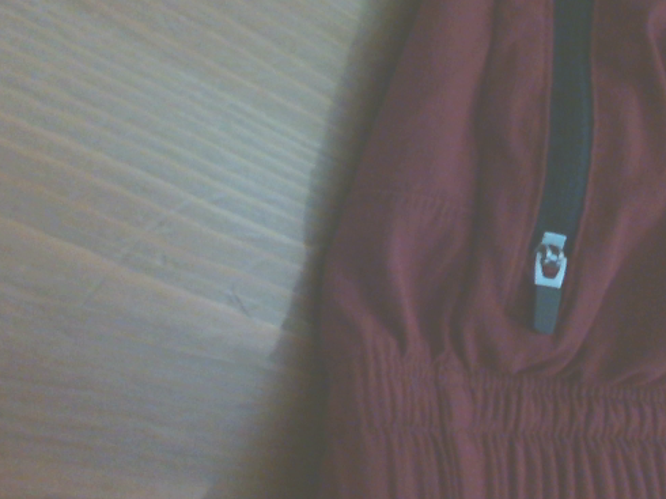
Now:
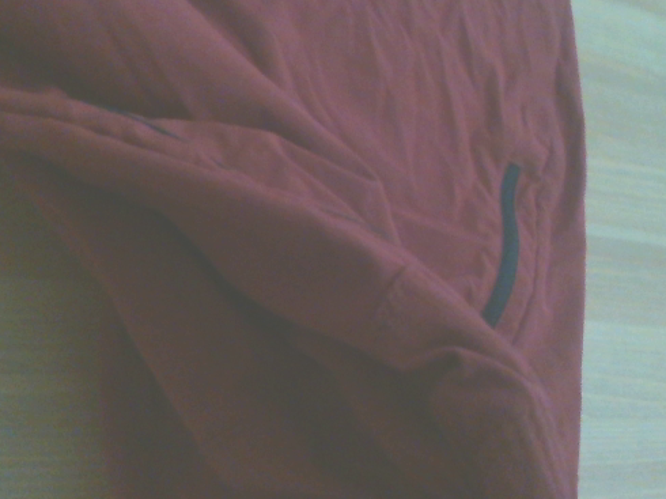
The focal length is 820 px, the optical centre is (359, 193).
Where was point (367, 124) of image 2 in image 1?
out of view
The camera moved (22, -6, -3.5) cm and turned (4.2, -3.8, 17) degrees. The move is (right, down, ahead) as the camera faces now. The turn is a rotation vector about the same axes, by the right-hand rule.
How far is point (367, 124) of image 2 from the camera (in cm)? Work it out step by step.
In image 1: out of view, so can't triangulate
Depth ≈ 36.4 cm
